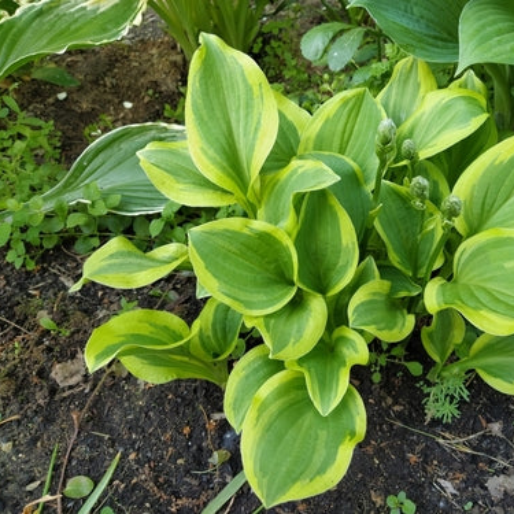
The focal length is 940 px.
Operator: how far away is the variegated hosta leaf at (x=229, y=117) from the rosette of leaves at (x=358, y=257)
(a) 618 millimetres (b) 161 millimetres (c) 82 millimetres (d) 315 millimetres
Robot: (b) 161 millimetres
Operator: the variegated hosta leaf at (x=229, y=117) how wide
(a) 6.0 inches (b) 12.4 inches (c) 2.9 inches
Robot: (c) 2.9 inches
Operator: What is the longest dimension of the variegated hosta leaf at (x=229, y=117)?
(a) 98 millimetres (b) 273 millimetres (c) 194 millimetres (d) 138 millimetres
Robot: (d) 138 millimetres
